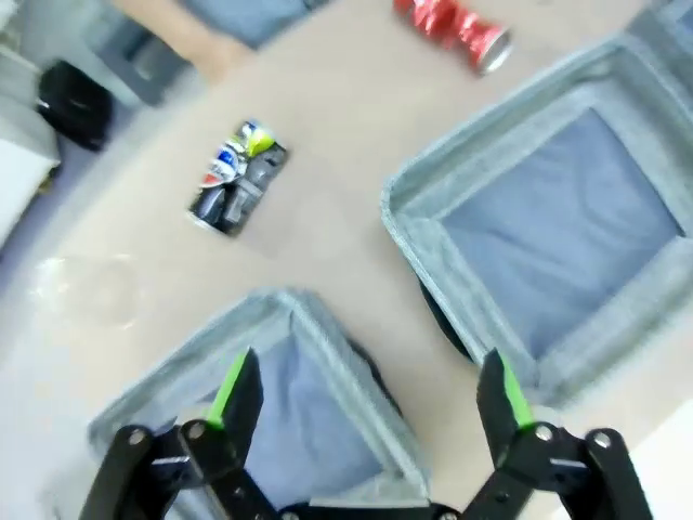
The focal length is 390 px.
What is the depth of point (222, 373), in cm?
36.8
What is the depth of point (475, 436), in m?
0.32
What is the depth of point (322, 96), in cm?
38.6
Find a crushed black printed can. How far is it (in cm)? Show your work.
Position in the image: (238, 173)
Endpoints: (207, 225), (268, 131)
Apparent size = √((268 − 207)² + (225 − 131)²) = 112 px
Real size ≈ 10.2 cm
Depth = focal length × real size / apparent size = 390 × 10.2 / 112 = 35.5 cm
